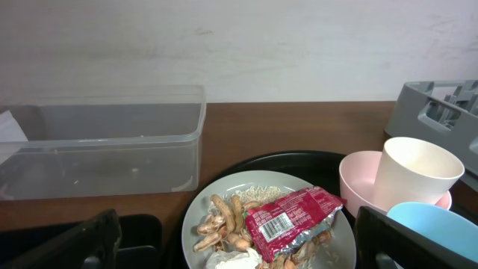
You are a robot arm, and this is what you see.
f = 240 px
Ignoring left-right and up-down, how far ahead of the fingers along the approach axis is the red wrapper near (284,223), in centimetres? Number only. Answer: 11
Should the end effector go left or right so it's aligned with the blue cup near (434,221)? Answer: right
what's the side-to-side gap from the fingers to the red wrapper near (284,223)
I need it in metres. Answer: right: 0.05
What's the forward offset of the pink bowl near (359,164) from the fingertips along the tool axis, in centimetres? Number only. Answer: 22
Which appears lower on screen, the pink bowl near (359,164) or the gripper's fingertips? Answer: the gripper's fingertips
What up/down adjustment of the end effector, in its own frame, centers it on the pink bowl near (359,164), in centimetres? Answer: down: 12
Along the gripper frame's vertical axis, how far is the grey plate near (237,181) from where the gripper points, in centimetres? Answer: down: 13
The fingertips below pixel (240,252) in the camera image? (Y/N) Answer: N
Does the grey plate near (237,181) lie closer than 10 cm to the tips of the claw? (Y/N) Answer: N
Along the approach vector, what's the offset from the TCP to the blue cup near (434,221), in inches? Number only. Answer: 3
